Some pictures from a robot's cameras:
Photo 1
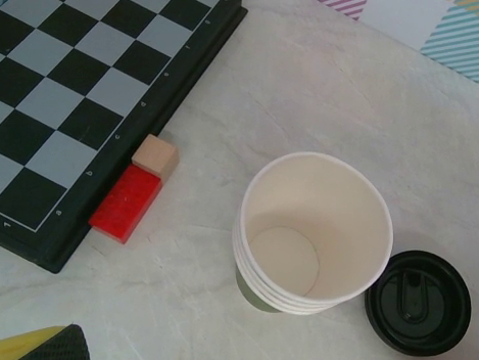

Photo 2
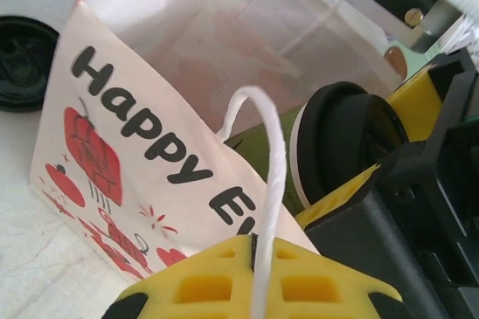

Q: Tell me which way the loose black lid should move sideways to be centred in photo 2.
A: right
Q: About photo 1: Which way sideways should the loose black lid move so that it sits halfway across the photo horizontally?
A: left
